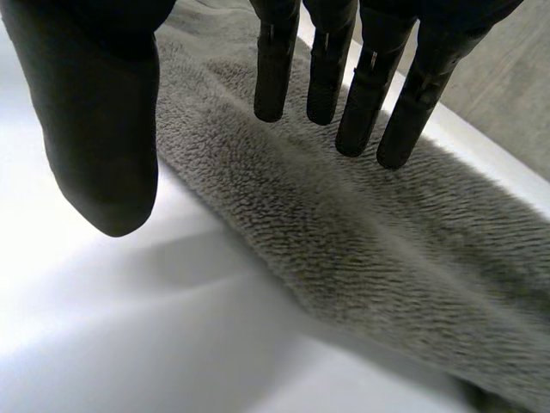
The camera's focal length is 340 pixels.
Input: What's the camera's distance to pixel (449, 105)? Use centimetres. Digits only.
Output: 64.6
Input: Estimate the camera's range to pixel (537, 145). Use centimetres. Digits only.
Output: 55.6
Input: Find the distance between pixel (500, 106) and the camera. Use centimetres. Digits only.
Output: 58.5
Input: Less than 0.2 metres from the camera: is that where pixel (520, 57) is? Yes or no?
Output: no
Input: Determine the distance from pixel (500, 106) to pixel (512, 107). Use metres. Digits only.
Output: 0.018
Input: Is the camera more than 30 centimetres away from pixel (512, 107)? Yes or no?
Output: yes
